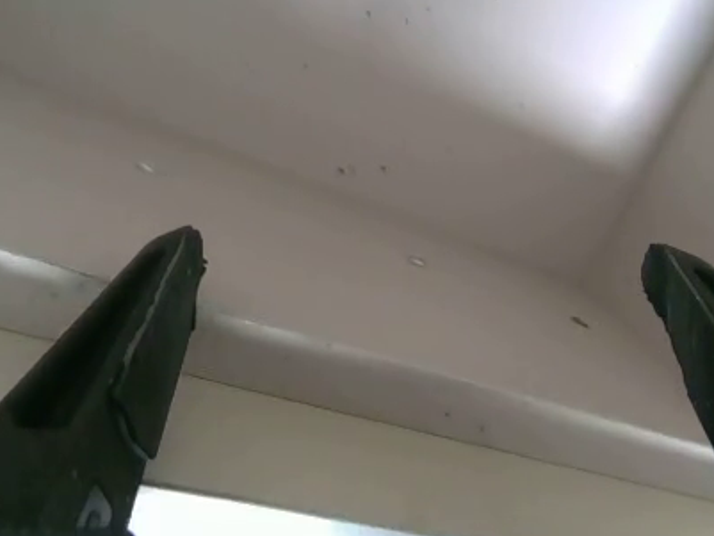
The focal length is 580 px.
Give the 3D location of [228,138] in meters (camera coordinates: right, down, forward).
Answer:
(-0.053, -0.054, 0.247)

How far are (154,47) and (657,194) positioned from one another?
22.0cm

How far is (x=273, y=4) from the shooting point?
0.229 meters

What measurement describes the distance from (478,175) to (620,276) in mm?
80

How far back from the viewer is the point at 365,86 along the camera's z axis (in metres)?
0.245

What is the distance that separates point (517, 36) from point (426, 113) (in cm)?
5.0

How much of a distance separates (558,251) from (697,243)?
0.069m

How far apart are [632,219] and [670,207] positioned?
0.022 meters

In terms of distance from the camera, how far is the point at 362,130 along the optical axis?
252 mm

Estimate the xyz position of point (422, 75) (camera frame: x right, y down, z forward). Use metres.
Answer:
(0.028, -0.081, 0.246)

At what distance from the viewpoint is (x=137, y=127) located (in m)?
0.237

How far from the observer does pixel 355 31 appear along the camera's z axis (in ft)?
0.775

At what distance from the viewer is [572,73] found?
25.3cm

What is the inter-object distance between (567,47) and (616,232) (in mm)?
89

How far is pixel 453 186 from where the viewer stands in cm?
26.7

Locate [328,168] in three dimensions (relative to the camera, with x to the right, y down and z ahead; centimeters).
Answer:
(-1.2, -4.4, 25.6)

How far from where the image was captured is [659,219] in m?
0.247

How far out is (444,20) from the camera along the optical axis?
23.8 centimetres
